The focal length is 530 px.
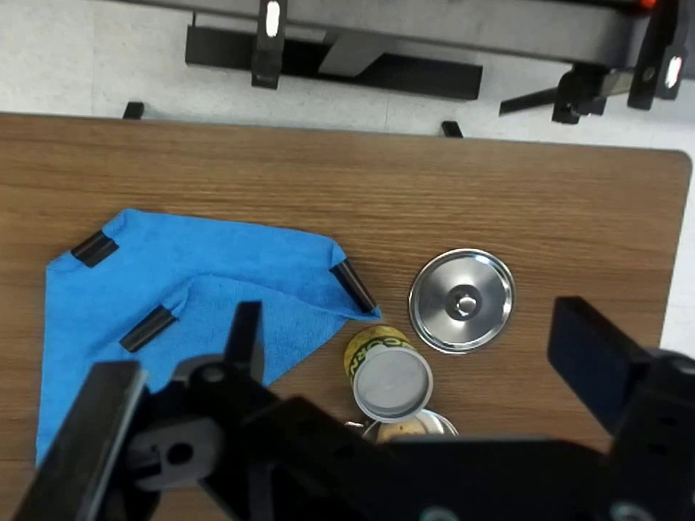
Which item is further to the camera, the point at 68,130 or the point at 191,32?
the point at 191,32

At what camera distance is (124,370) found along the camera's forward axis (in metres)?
0.109

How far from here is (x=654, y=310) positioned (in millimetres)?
526

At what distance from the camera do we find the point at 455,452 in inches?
3.67

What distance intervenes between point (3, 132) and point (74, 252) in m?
0.118

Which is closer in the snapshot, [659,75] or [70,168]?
[659,75]

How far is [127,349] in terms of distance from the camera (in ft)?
1.484

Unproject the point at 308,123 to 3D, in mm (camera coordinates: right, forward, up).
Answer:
(-91, 1239, 321)

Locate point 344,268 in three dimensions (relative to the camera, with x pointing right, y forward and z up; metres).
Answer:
(-0.003, 0.463, -0.007)

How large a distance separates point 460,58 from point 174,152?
926 mm

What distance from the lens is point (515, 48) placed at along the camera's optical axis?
400 mm

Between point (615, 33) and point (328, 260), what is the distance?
0.282 m

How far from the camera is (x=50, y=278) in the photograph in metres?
0.453

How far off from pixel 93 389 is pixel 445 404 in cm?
45.0

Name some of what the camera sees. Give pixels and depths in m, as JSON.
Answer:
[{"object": "pot", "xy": [441, 422], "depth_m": 0.502}, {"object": "flat silver lid", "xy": [462, 301], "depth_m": 0.488}]

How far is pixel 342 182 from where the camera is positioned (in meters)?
0.472

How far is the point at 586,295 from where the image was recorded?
1.687 ft

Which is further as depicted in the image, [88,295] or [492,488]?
[88,295]
